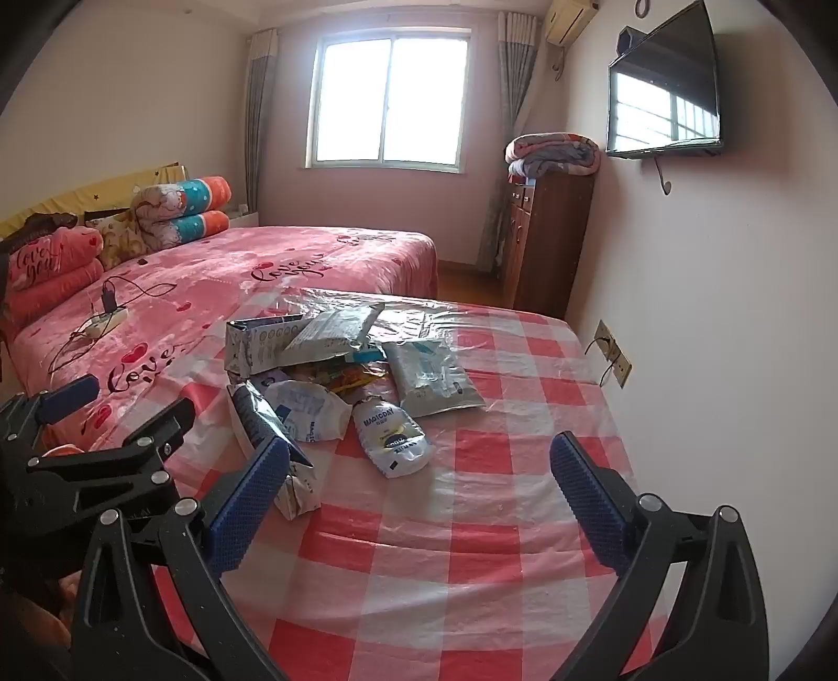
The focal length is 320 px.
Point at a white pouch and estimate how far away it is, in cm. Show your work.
Pixel: (394, 443)
Endpoints: (365, 452), (413, 420)
Span in pixels = sqrt((413 - 365)^2 + (452 - 420)^2) = 58 px
True span ≈ 5.4 cm
Distance from the camera = focal length * true span / span in pixels = 320 * 5.4 / 58 = 29.8 cm
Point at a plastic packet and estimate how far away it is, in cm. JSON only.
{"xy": [432, 384], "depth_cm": 35.6}
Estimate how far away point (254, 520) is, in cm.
7.7
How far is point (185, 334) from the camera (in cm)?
62.1
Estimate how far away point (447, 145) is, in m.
2.298
